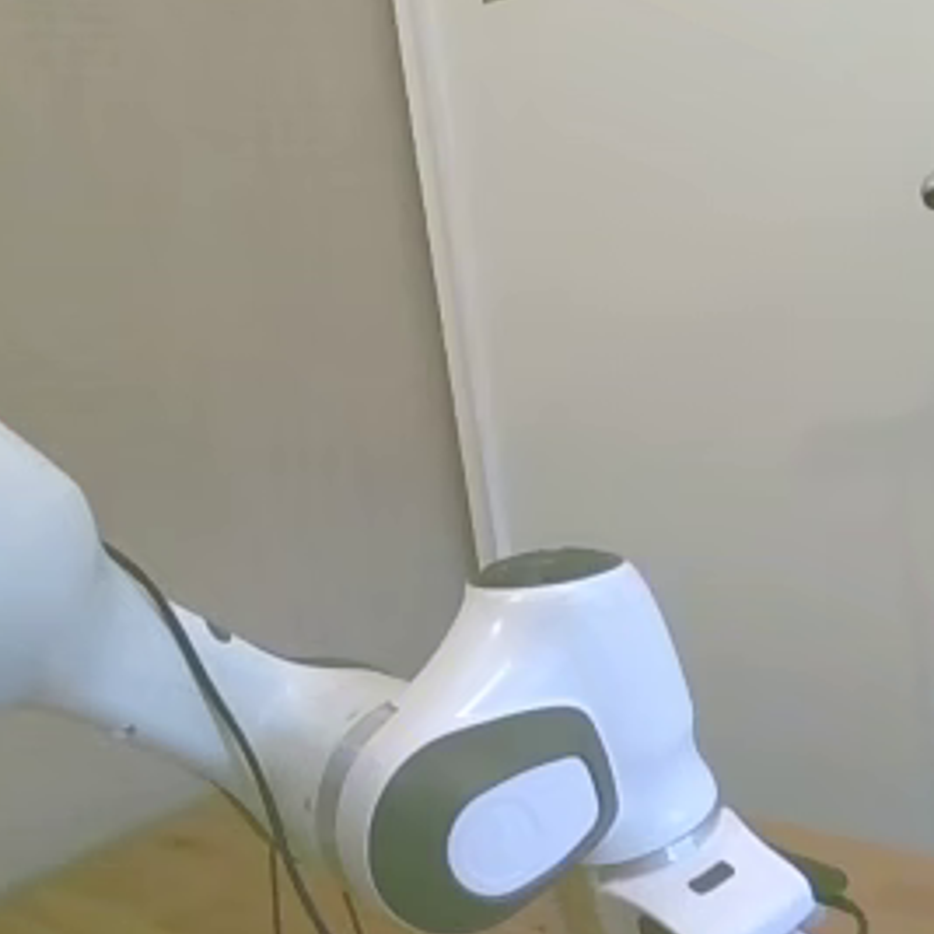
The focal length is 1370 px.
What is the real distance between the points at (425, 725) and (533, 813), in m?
0.06
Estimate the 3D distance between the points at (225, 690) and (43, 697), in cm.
8.7
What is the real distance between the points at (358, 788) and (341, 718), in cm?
5.2
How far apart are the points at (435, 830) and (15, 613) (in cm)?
17.4
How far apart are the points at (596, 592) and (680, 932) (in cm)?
14.6
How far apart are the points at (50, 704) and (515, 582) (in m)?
0.19
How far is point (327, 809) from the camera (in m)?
0.56
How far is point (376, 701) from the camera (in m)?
0.58
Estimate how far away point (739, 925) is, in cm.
56.9
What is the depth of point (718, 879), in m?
0.59
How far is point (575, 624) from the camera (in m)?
0.56
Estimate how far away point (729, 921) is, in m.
0.57
